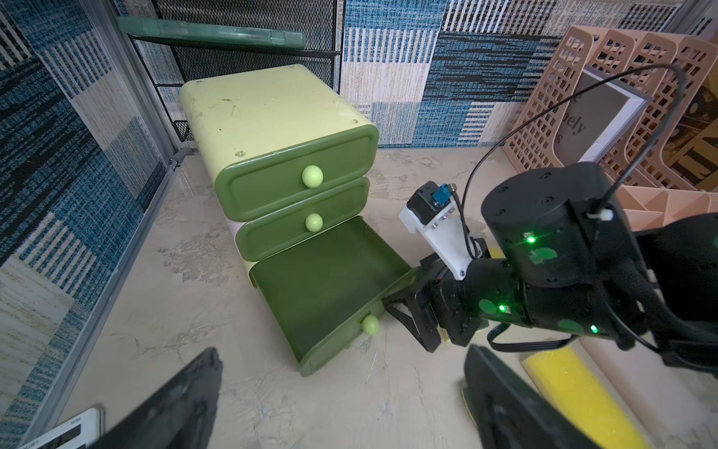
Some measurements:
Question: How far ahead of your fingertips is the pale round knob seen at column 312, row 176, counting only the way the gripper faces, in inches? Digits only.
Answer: 8

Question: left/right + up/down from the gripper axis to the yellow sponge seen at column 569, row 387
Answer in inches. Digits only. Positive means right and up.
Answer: 11, -9

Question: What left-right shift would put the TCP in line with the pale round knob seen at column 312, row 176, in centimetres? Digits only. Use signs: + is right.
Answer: -4

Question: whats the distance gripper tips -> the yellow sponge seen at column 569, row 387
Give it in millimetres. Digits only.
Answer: 388

